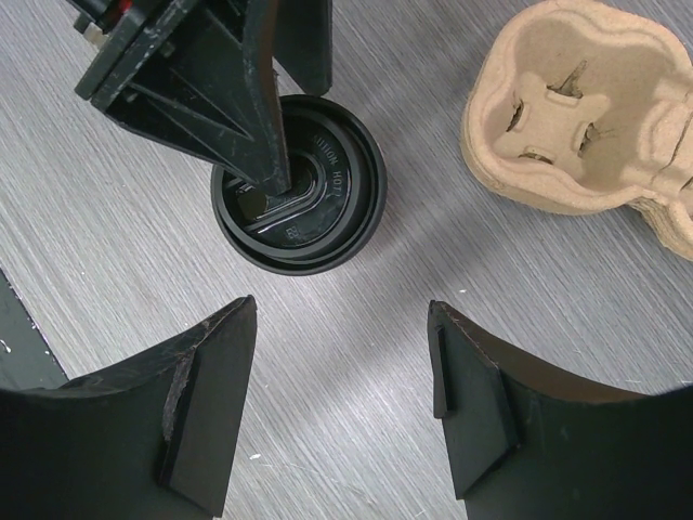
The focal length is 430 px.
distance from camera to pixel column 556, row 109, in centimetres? The camera is 26.4 centimetres from pixel column 556, row 109.
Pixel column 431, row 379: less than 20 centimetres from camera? no
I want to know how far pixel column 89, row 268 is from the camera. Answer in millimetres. Somewhere near 327 millimetres.
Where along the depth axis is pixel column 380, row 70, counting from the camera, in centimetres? About 29.9 centimetres.
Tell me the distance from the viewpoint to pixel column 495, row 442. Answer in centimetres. Pixel column 495, row 442 sits about 8.1 centimetres away.
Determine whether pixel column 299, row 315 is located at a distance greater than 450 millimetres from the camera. no
